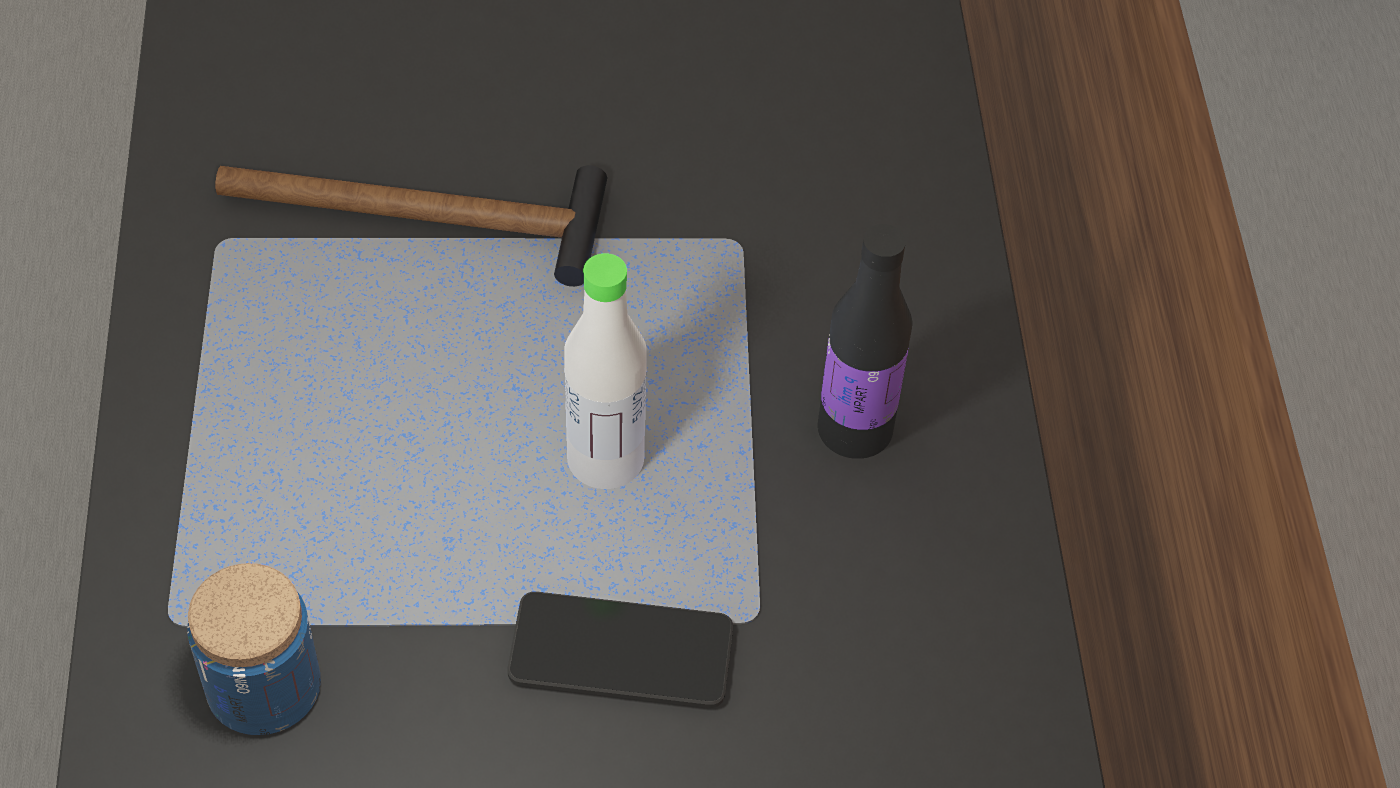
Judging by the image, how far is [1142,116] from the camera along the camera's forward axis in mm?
1850

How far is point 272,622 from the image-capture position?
1518mm

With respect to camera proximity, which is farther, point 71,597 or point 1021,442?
point 71,597

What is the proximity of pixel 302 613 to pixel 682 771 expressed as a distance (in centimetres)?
29.0

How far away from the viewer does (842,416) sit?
5.608 ft

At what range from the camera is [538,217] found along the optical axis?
1.848 metres

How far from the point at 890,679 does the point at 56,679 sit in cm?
116.4

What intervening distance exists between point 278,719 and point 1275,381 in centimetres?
74.3

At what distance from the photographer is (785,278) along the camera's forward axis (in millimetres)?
1852

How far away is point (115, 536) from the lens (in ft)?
5.528

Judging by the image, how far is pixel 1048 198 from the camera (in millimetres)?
2210

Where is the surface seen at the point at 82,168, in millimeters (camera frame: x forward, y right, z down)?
(2862, -791, -289)

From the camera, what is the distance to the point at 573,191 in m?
1.870

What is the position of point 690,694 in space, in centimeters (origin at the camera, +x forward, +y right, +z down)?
(161.1, -0.7, 21.7)

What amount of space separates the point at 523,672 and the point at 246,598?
212 millimetres

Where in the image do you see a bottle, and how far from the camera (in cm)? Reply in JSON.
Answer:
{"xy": [605, 381], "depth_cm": 160.9}

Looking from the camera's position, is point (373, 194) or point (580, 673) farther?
point (373, 194)

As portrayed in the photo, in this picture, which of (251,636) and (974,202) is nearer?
(251,636)

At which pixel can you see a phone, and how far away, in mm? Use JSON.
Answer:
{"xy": [621, 649], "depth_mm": 1631}
